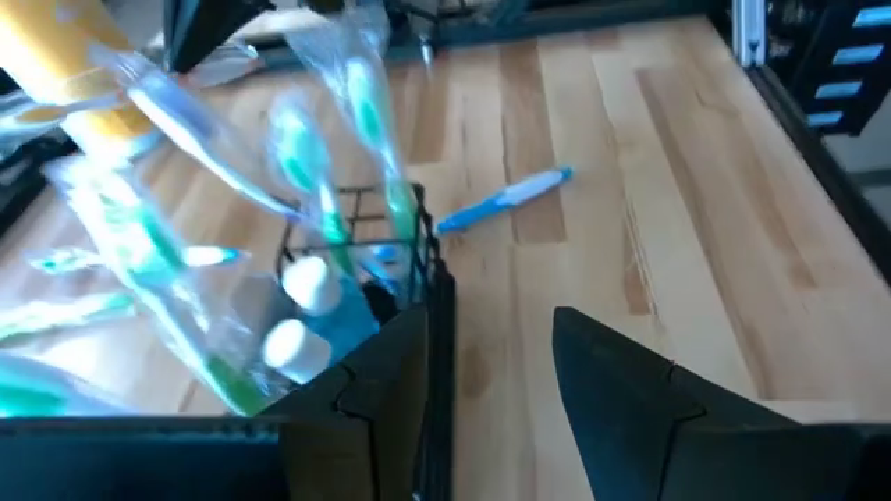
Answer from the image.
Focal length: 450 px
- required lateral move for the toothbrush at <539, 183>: right
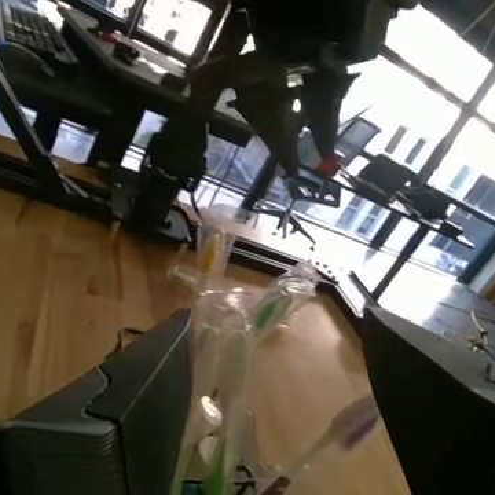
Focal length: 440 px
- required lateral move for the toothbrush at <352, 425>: right
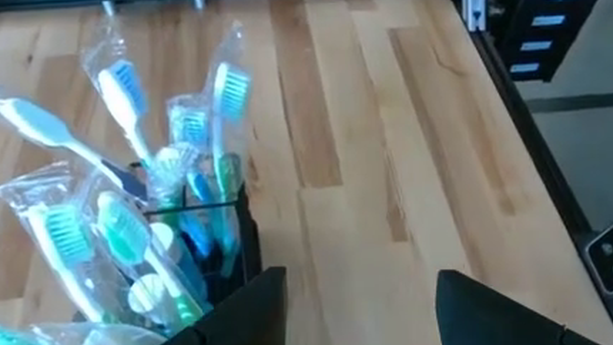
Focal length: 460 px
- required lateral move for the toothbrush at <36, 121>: left
